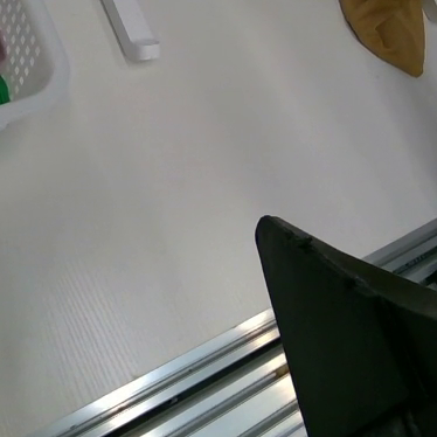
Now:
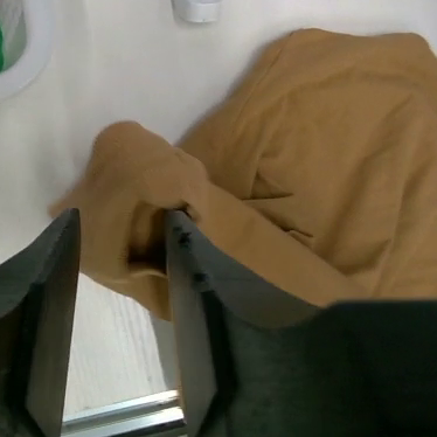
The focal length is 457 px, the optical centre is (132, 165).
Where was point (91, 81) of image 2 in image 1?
[77, 114]
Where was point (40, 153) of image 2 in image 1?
[49, 174]
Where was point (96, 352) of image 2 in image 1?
[131, 325]
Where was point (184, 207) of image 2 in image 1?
moved
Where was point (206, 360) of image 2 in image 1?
on the gripper
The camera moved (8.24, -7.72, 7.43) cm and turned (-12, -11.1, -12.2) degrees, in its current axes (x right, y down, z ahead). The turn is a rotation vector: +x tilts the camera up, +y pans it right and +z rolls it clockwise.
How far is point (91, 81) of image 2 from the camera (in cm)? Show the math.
Match in image 1: (77, 114)
Lens distortion: small
With the camera's turn undone = (77, 114) rotated by (12, 11.1, 12.2) degrees = (188, 12)
Shift in x = 188 - 91 = 97 px
Pixels from centre = 188 - 132 = 56 px
Depth = (focal length · move right - pixels from centre · move ahead) / shift = (457 · 8.24 - 56 · 7.43) / 97 = (3765.68 - 416.08) / 97 = 3349.6 / 97 = 34.5 cm
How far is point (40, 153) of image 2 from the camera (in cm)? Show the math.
Match in image 1: (49, 174)
Lens distortion: small
With the camera's turn undone = (49, 174) rotated by (12, 11.1, 12.2) degrees = (148, 70)
Shift in x = 148 - 40 = 108 px
Pixels from centre = 148 - 132 = 16 px
Depth = (focal length · move right - pixels from centre · move ahead) / shift = (457 · 8.24 - 16 · 7.43) / 108 = (3765.68 - 118.88) / 108 = 3646.8 / 108 = 33.8 cm
